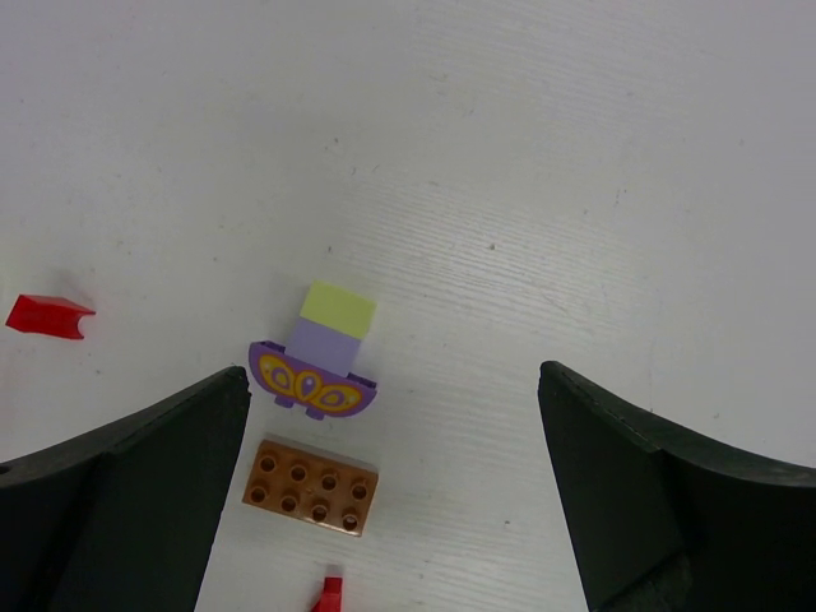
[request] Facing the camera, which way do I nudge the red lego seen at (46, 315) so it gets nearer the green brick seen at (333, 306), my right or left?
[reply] left
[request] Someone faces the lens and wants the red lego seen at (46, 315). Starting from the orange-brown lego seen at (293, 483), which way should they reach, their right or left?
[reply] right
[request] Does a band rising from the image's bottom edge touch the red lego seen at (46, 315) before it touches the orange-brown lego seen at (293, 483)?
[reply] no
